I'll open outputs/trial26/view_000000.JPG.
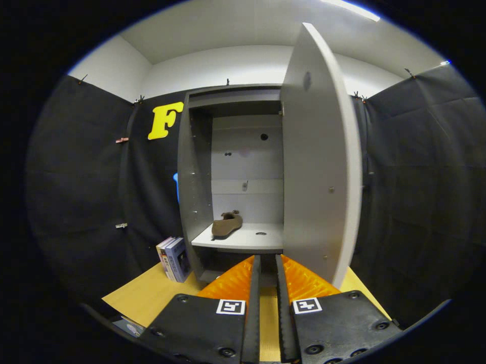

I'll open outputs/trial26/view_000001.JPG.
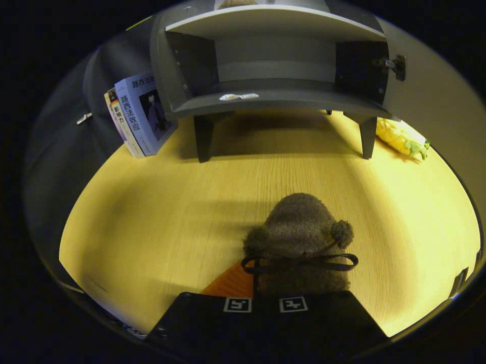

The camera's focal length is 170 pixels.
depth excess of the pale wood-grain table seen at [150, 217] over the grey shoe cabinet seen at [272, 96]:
3.2 cm
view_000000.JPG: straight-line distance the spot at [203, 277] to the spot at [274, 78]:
142.8 cm
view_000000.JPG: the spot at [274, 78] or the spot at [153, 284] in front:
The spot at [153, 284]
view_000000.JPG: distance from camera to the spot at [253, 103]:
52.3 cm
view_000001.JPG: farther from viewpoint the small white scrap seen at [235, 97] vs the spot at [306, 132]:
The spot at [306, 132]
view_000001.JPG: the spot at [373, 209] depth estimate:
18.6 cm
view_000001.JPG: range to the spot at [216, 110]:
21.4 cm
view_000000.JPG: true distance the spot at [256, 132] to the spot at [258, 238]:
53.5 cm
